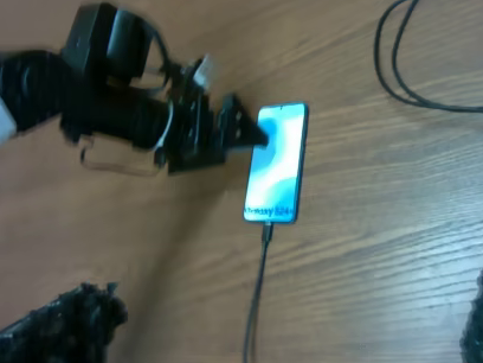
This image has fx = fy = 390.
Give me the longest visible dimension of the phone. Answer in a sentence. Answer: I'd guess 15.5cm.
Tell me the distance from the viewpoint to the phone. Answer in a sentence. Answer: I'd say 48.7cm.
